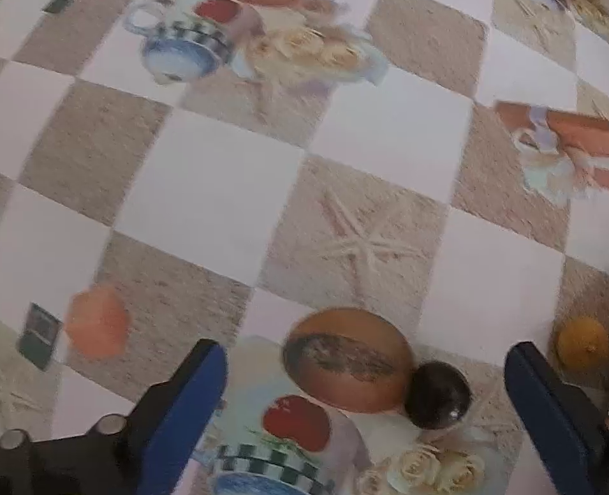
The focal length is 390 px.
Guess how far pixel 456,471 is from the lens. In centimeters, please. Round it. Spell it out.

fourteen centimetres

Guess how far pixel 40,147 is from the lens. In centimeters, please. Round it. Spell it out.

sixteen centimetres

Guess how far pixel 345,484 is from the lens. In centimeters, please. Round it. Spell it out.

fourteen centimetres

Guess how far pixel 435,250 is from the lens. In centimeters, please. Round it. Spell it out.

sixteen centimetres

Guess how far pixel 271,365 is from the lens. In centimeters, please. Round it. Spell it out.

fifteen centimetres

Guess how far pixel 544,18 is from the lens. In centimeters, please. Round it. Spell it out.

nineteen centimetres

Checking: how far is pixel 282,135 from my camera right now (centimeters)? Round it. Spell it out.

seventeen centimetres

